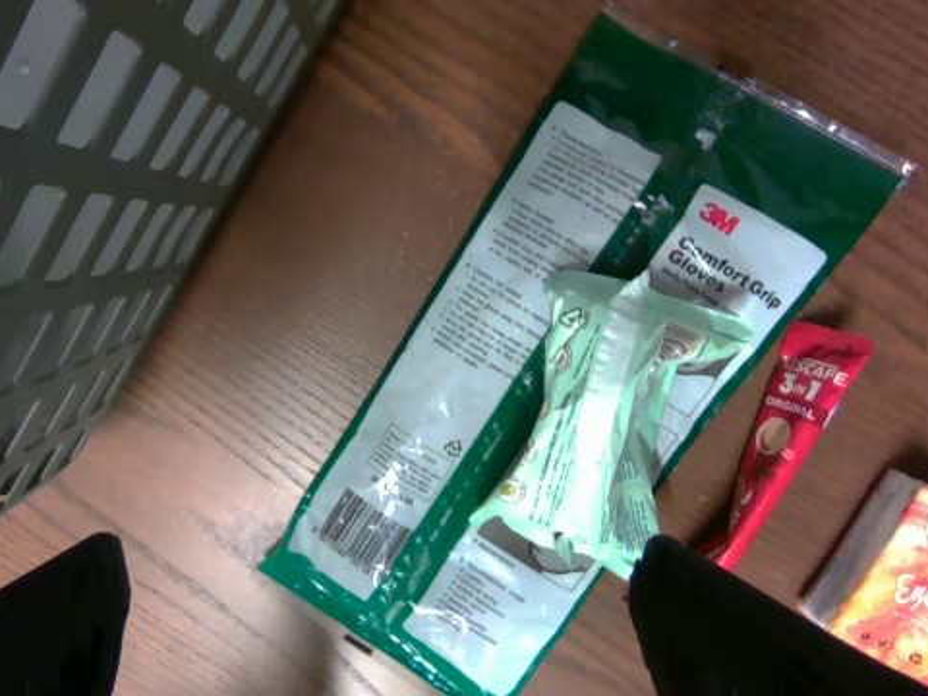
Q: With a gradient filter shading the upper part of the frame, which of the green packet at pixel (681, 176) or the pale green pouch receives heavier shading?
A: The green packet.
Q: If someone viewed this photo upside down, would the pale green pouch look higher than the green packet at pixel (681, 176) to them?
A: Yes.
